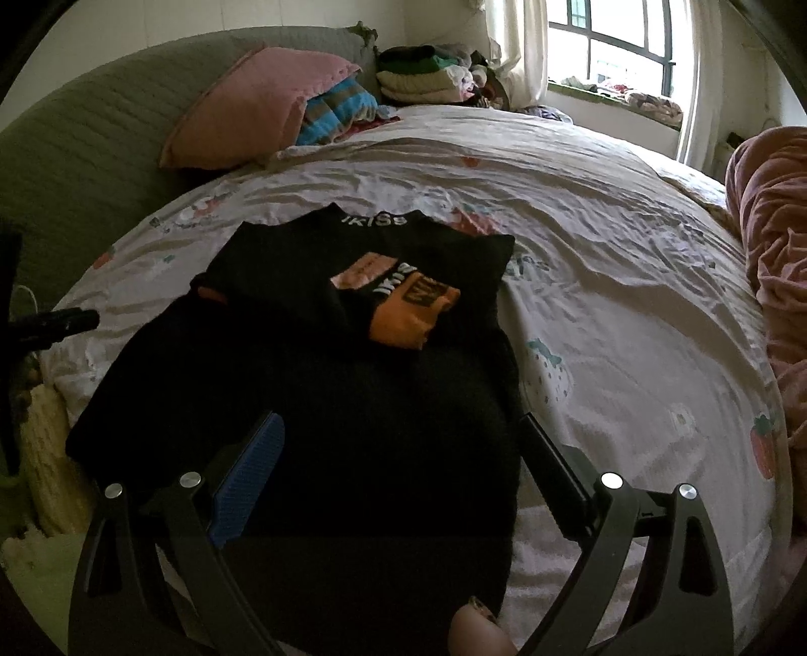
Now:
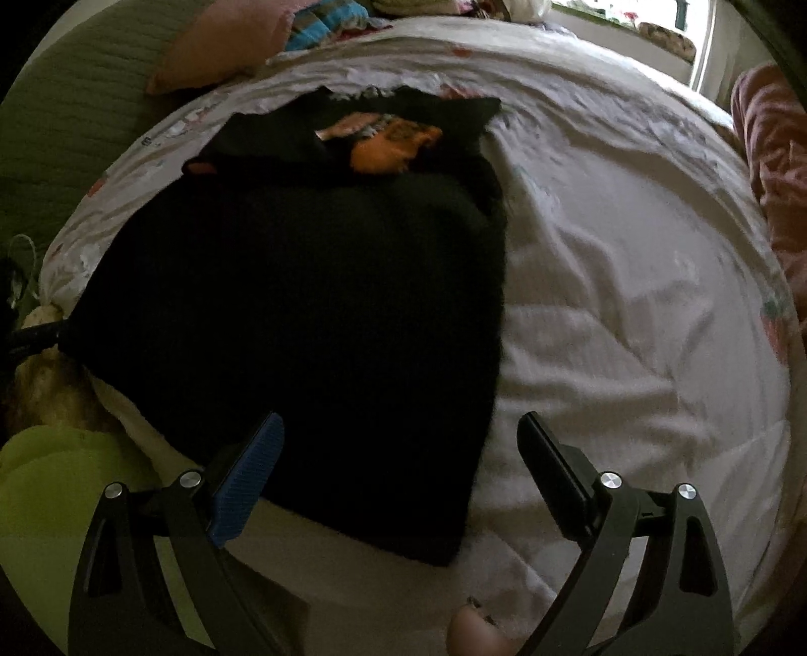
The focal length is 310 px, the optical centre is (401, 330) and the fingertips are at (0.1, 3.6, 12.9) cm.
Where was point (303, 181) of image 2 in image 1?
[320, 348]
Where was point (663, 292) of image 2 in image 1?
[658, 462]
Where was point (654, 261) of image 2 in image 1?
[655, 426]
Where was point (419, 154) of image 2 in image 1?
[438, 322]
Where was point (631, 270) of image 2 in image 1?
[633, 448]
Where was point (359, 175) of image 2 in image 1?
[378, 345]
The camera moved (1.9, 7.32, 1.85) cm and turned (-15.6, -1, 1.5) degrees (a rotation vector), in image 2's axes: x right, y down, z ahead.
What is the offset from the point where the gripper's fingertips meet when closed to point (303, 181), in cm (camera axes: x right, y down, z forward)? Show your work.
Match in image 1: (320, 348)
Lens distortion: too large to triangulate
Depth ≈ 23.1 cm
Right of the camera ≈ -8.3 cm
Down from the camera ≈ -12.6 cm
Offset = (right, down, depth) − fingertips = (-8.3, -12.6, 23.1) − (0.1, 3.6, 12.9) = (-8.4, -16.2, 10.2) cm
Between the fingers? no
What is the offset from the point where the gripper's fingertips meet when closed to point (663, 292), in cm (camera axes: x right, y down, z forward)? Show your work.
Match in image 1: (658, 462)
Lens distortion: too large to triangulate
Depth ≈ 15.2 cm
Right of the camera ≈ 17.6 cm
Down from the camera ≈ -2.6 cm
Offset = (right, down, depth) − fingertips = (17.6, -2.6, 15.2) − (0.1, 3.6, 12.9) = (17.5, -6.2, 2.3) cm
Between the fingers? no
